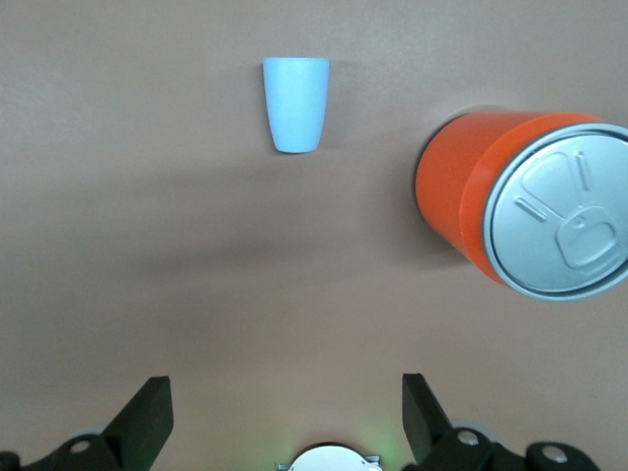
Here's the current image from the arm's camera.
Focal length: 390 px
### Who's closer to the camera, the spot at (578,344) or the spot at (171,71)?
(A) the spot at (578,344) (B) the spot at (171,71)
(B) the spot at (171,71)

### Who's closer to the camera, the spot at (233,10) or the spot at (610,331)?
(A) the spot at (610,331) (B) the spot at (233,10)
(B) the spot at (233,10)

